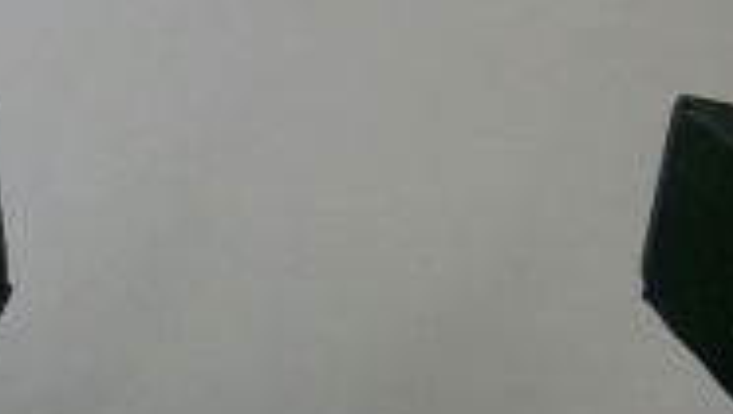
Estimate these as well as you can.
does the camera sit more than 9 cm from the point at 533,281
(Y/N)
Y

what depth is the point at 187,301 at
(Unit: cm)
The depth is 18.3 cm.

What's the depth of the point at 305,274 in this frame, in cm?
19.1 cm from the camera.

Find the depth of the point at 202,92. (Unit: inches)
8.9 in from the camera.

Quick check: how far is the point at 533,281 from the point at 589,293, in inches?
I'd say 0.5 in.

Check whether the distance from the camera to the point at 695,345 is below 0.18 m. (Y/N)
Y

